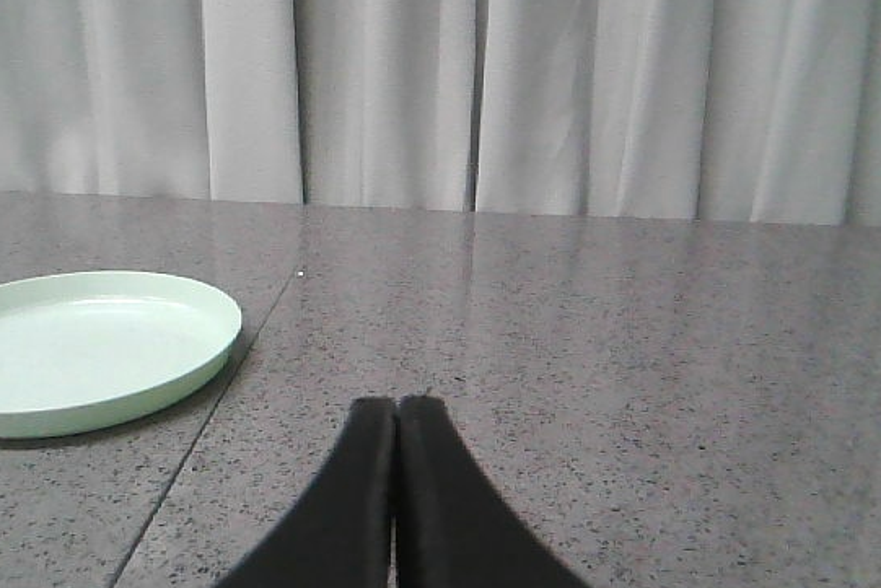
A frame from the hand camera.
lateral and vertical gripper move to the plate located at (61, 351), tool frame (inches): 7 left / 6 down
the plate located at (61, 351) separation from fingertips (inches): 15
